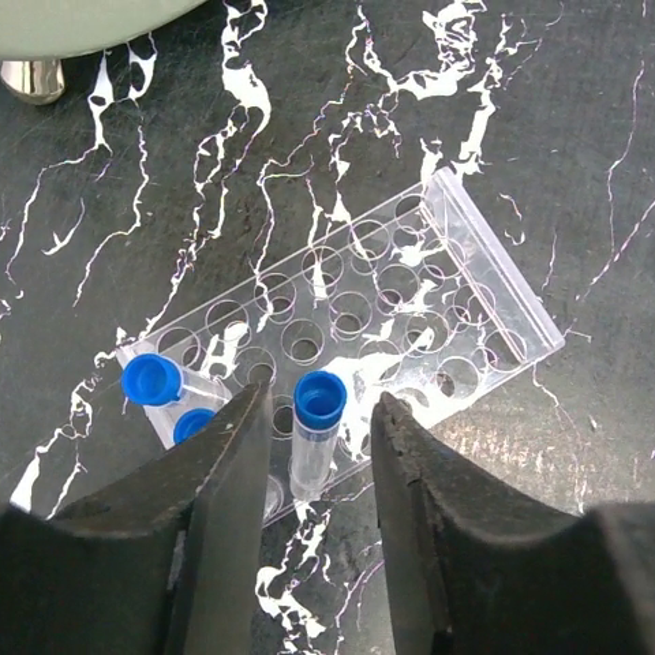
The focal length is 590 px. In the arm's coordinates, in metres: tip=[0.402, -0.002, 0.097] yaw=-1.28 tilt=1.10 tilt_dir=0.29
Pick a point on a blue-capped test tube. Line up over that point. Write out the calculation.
Blue-capped test tube: at (318, 395)
Where the gripper would land: (317, 403)
Offset right in the image: about -0.001 m
Offset up in the image: about 0.001 m
Image right, in the arm's axes = (cos(yaw), sin(yaw)) = (cos(-1.28), sin(-1.28)) = (0.287, -0.958)
Image up, in the arm's axes = (-sin(yaw), cos(yaw)) = (0.958, 0.287)
Move = offset right * image right + offset up * image up = -0.001 * (0.287, -0.958) + 0.001 * (0.958, 0.287) = (0.001, 0.001) m
Target = tip + move = (0.402, -0.002) + (0.001, 0.001) = (0.403, -0.001) m
Distance to move = sqrt(0.001^2 + 0.001^2) = 0.001 m
Already lined up (within 0.02 m)? 0.001 < 0.02, so yes
